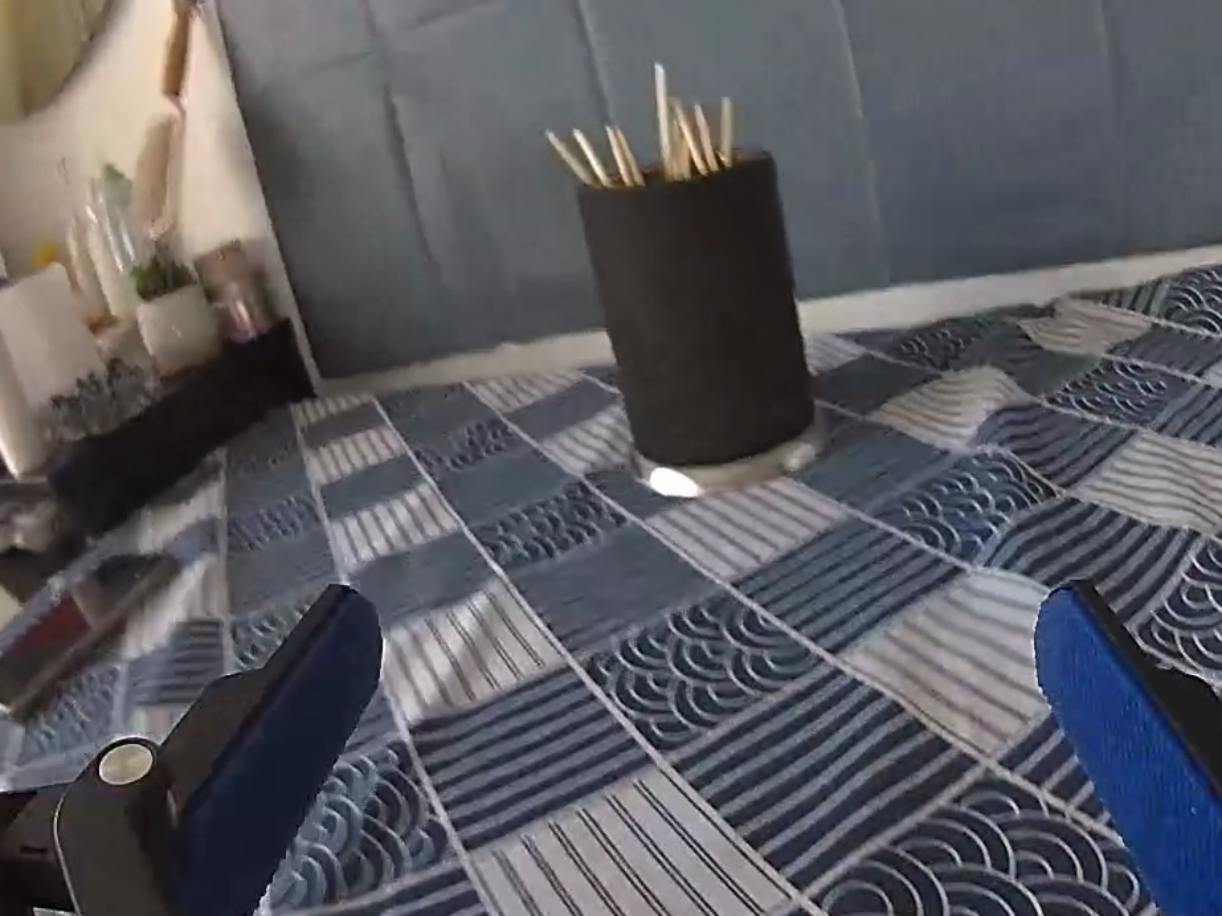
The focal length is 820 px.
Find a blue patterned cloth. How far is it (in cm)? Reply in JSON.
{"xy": [702, 829], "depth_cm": 21.9}
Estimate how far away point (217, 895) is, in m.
0.058
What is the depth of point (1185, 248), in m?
0.599
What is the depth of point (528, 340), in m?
0.740
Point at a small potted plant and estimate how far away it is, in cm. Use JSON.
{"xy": [180, 334], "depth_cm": 67.2}
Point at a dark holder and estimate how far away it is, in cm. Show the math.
Pixel: (695, 274)
Edges: (676, 181), (733, 462)
Apparent size = sqrt((733 - 676)**2 + (462 - 181)**2) = 287 px
Physical size ~ 14.9 cm
Distance from the camera = focal length * physical size / apparent size = 820 * 14.9 / 287 = 42.6 cm
